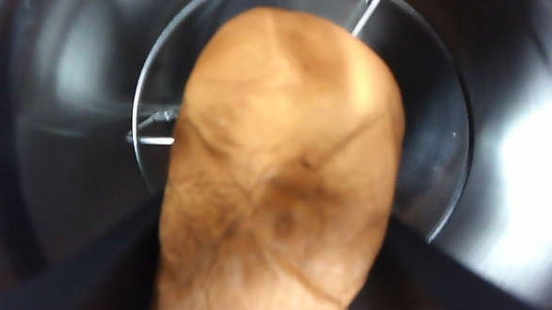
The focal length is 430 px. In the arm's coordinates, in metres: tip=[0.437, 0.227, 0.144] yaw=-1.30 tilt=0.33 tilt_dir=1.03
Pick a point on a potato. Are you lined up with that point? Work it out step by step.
Potato: at (283, 175)
Going straight down, the gripper lands at: (259, 201)
Offset right in the picture: about 0.012 m
Offset up in the picture: about 0.020 m
Picture right, in the arm's axes = (cos(yaw), sin(yaw)) = (cos(-1.30), sin(-1.30)) = (0.267, -0.964)
Picture up, in the arm's axes = (-sin(yaw), cos(yaw)) = (0.964, 0.267)
Move = offset right * picture right + offset up * picture up = 0.012 * (0.267, -0.964) + 0.020 * (0.964, 0.267) = (0.022, -0.006) m
Target = tip + move = (0.437, 0.227) + (0.022, -0.006) = (0.459, 0.221) m
Distance to move = sqrt(0.022^2 + (-0.006)^2) = 0.023 m
Lined up (within 0.02 m)? 0.023 >= 0.02, so no
